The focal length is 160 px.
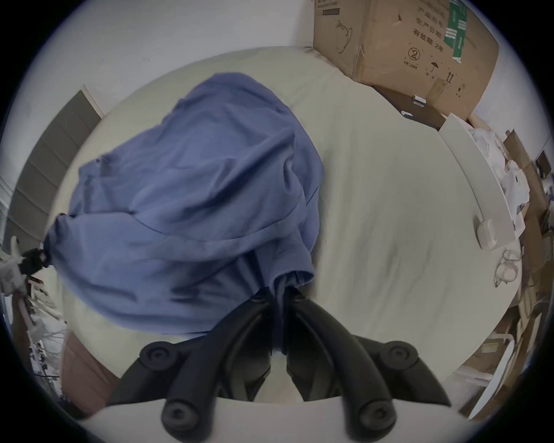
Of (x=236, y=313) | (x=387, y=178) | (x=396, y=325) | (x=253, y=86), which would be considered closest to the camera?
(x=236, y=313)

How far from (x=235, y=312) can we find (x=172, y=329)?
0.107 metres

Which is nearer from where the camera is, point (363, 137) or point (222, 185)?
point (222, 185)

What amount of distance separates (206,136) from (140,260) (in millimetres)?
181

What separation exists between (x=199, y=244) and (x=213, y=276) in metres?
0.032

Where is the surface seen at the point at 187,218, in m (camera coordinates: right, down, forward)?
(-0.093, -0.003, 0.155)

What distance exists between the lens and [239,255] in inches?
5.41

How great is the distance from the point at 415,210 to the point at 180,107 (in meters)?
0.410

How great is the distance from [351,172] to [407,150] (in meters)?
0.126

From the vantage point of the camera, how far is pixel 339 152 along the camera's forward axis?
175mm

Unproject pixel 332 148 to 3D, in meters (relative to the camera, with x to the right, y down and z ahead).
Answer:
(0.067, -0.088, 0.178)

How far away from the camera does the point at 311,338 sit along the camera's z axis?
0.202ft

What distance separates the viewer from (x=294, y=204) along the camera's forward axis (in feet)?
0.478

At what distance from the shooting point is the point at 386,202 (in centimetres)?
14.8

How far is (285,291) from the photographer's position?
0.098 meters

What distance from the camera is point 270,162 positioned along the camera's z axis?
163mm

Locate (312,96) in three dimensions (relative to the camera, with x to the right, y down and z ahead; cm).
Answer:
(6.2, -22.2, 23.1)

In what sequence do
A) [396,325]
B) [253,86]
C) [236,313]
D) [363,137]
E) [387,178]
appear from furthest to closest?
1. [253,86]
2. [363,137]
3. [387,178]
4. [396,325]
5. [236,313]

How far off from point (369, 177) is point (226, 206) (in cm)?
15.6

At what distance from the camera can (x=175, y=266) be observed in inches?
5.41

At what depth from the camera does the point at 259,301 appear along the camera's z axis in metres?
0.087

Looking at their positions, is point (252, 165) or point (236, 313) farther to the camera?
point (252, 165)

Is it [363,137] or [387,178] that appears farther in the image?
[363,137]
